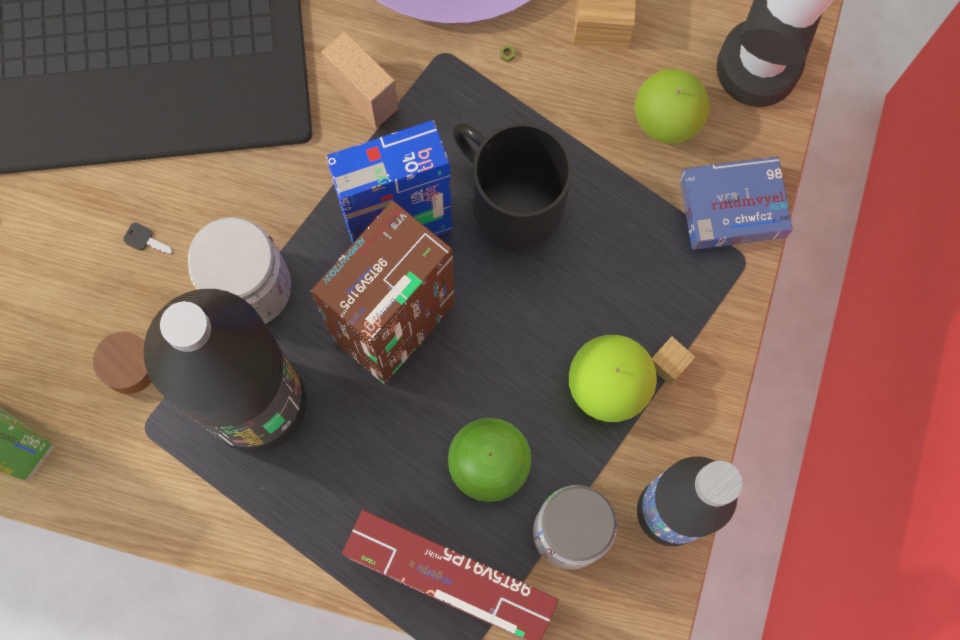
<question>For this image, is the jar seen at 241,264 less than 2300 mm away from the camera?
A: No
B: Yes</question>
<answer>B</answer>
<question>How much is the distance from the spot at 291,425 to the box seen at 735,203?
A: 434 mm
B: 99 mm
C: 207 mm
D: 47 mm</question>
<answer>A</answer>
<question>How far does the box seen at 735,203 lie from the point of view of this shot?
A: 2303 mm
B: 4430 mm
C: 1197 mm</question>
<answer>C</answer>
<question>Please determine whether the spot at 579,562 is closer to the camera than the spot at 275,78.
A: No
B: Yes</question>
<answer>B</answer>
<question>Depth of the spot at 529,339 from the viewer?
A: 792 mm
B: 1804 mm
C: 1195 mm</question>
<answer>C</answer>
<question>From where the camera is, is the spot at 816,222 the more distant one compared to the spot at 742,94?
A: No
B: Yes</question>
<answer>B</answer>
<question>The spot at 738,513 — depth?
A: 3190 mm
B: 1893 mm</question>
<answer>B</answer>
